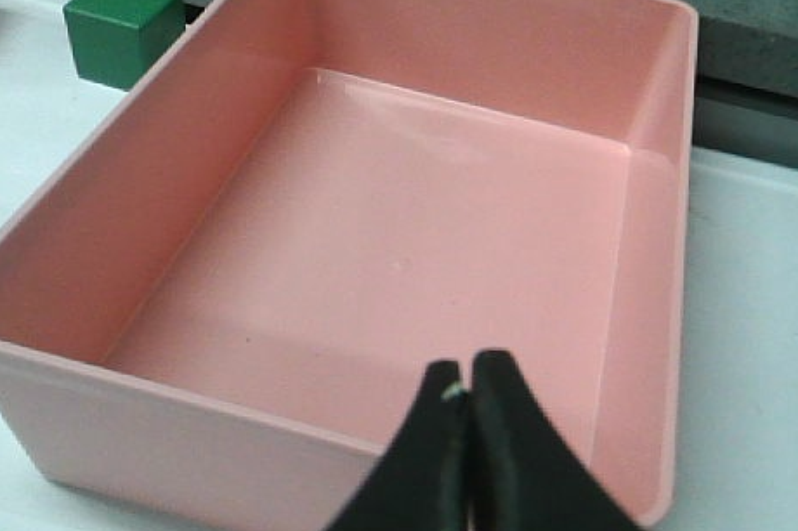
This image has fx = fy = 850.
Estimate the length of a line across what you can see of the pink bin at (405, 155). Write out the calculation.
Real size ~ 24.9 cm
Edge pixels: (14, 217), (681, 254)
Size in the image = sqrt((681 - 14)**2 + (254 - 217)**2) = 668 px
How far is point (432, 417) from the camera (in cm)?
9.4
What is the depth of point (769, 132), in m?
0.546
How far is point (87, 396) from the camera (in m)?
0.275
